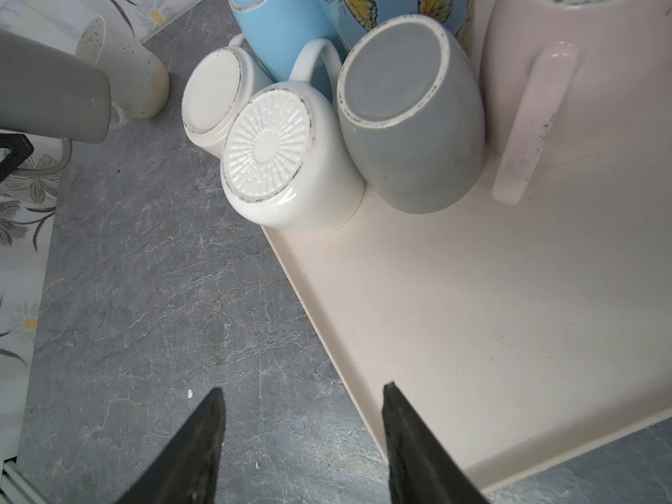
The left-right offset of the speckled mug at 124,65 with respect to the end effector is two hundred twenty-two millimetres left.
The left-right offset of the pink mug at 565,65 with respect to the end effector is one hundred two millimetres right.
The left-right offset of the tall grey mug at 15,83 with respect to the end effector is two hundred nineteen millimetres left.
